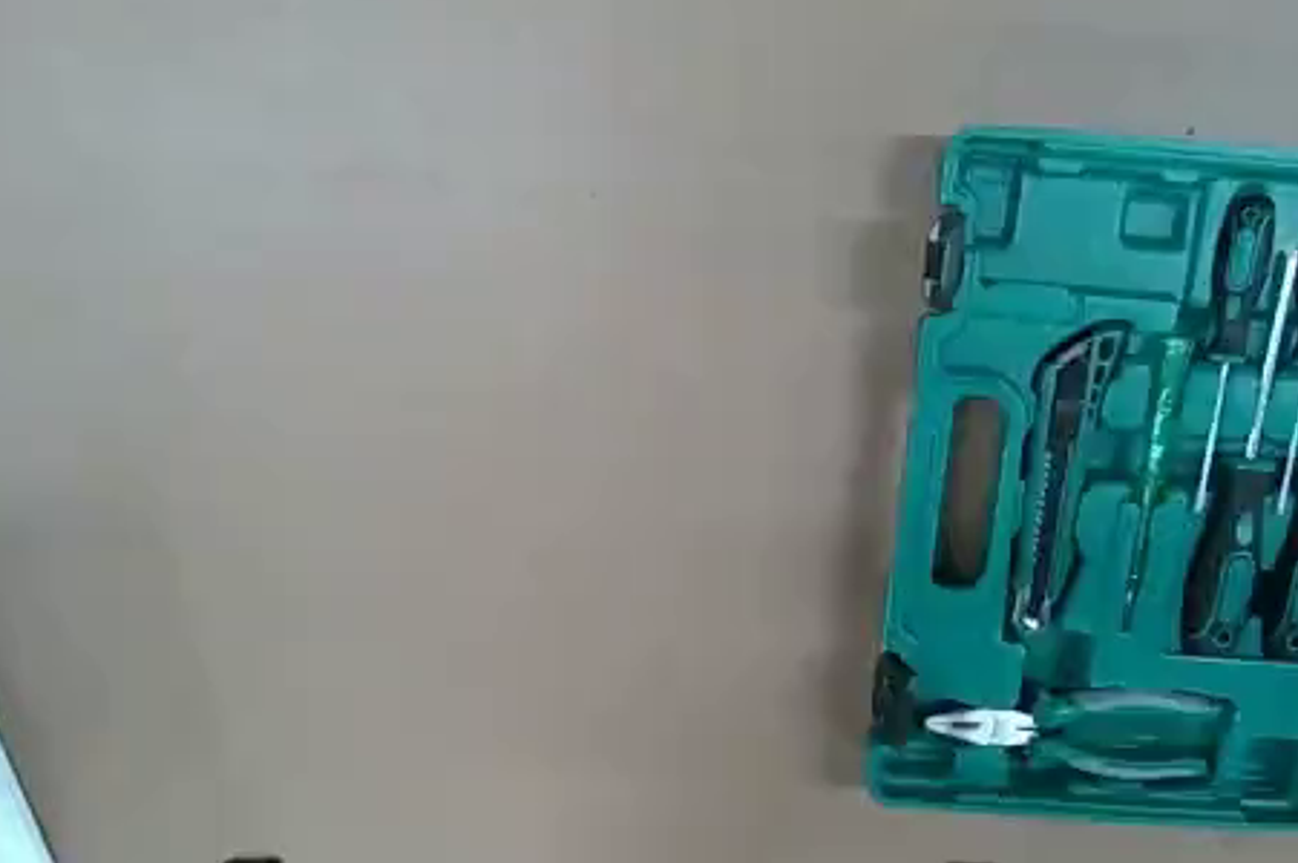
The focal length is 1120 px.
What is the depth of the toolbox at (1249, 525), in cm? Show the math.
Actual span ≈ 35.4 cm
Endpoints: (1230, 823), (1273, 154)
Span in pixels = √((1273 - 1230)² + (823 - 154)²) = 670 px
Distance from the camera = focal length × actual span / span in pixels = 1120 × 35.4 / 670 = 59.2 cm
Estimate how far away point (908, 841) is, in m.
0.65
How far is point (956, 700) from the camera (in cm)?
60.2
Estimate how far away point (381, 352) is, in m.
0.58
